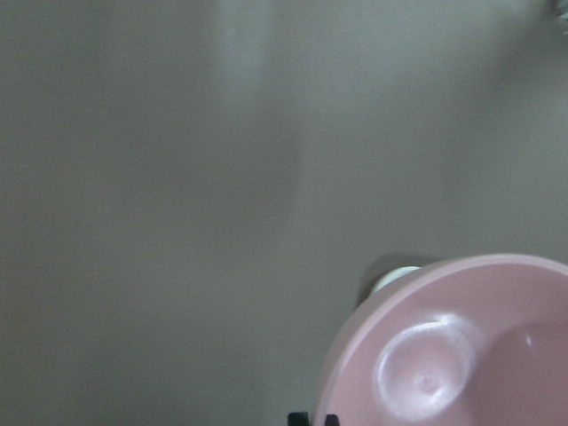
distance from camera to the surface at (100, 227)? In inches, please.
It's roughly 11.4 in from the lens.
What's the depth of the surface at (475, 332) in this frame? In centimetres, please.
Roughly 19.6 cm from the viewpoint.
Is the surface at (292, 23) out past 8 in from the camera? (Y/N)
Y
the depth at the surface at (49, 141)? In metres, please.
I'd estimate 0.280 m.
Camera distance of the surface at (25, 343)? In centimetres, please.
Depth: 28.0 cm.
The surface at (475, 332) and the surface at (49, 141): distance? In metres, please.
Around 0.285 m, point to point.
